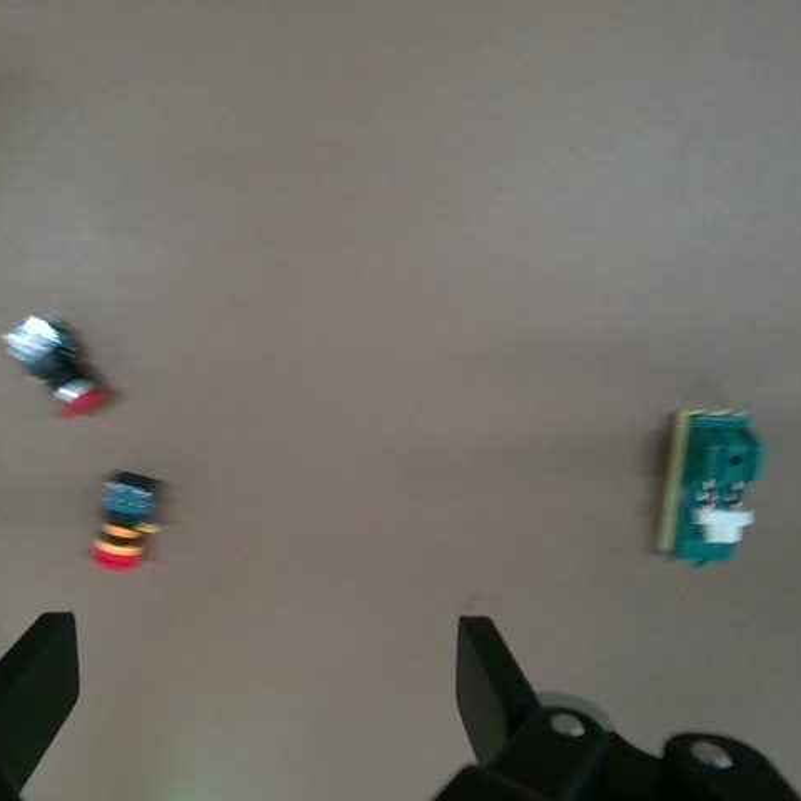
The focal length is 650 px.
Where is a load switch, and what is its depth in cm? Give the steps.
Pixel: (706, 488)
Endpoints: (700, 565), (721, 411)
Span in pixels = √((721 − 700)² + (565 − 411)²) = 155 px
Real span ≈ 12.6 cm
Distance = focal length × real span ÷ span in pixels = 650 × 12.6 ÷ 155 = 52.8 cm
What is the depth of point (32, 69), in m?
0.485
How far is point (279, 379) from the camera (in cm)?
52.7
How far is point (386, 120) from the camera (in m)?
0.489
